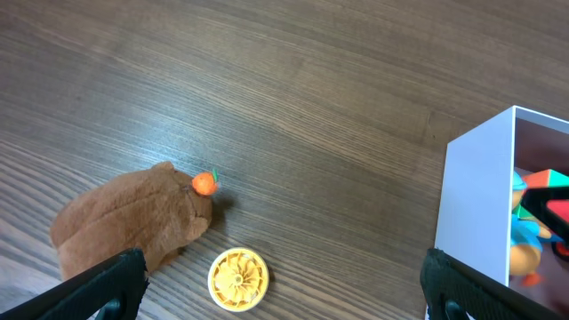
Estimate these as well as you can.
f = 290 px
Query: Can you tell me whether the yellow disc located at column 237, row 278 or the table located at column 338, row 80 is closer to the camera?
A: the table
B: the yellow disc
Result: B
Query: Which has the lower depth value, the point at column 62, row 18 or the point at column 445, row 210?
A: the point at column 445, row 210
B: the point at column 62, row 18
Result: A
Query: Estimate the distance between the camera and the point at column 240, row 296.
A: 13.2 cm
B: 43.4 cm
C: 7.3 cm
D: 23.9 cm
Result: D
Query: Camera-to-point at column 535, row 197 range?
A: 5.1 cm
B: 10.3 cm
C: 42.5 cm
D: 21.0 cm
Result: D
